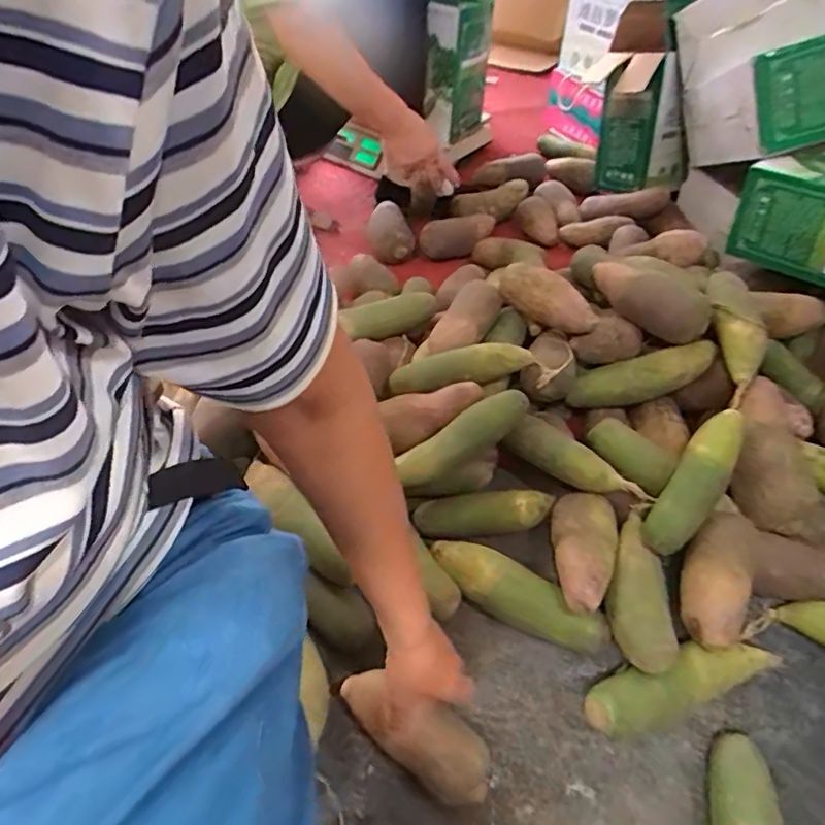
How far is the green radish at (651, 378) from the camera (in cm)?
80.1
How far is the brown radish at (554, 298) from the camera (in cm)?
81.5
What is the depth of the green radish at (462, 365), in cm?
78.9
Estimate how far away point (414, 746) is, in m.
0.53
